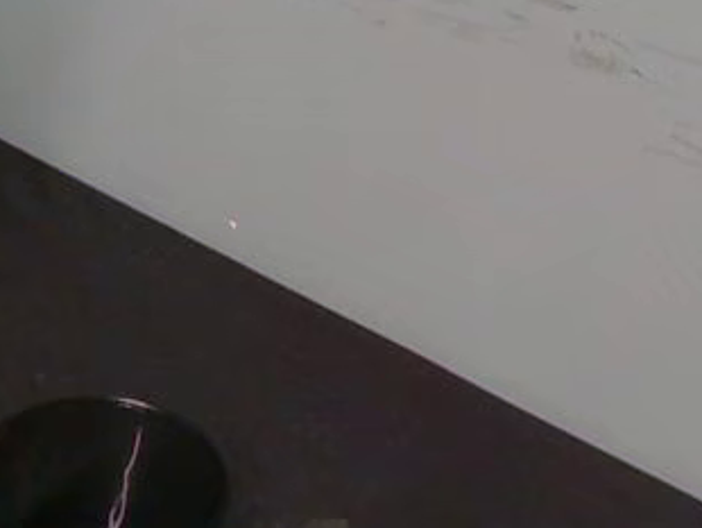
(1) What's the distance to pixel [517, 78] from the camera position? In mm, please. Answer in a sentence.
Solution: Along the camera's viewing axis, pixel [517, 78] is 388mm out.
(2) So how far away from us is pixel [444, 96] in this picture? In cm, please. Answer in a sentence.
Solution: Seen from the camera, pixel [444, 96] lies at a depth of 40.5cm.
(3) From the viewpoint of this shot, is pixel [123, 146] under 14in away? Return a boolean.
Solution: false
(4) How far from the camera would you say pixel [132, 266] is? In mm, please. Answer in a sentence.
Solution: The z-distance from the camera to pixel [132, 266] is 447mm.
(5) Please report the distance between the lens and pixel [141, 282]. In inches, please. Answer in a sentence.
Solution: Relative to the camera, pixel [141, 282] sits at a depth of 17.2in.
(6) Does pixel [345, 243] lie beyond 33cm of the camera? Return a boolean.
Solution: true
